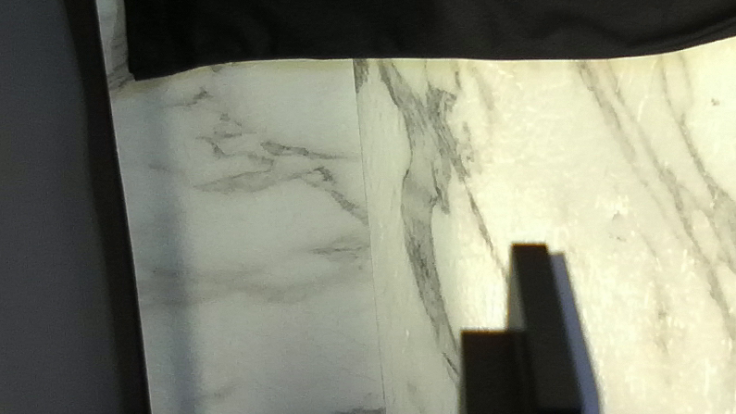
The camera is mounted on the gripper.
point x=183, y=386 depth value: 0.637 meters.
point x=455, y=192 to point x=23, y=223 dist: 0.246 meters.
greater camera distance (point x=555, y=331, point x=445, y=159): Point x=445, y=159.
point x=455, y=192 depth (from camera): 0.571 meters.
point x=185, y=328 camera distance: 0.630 meters.
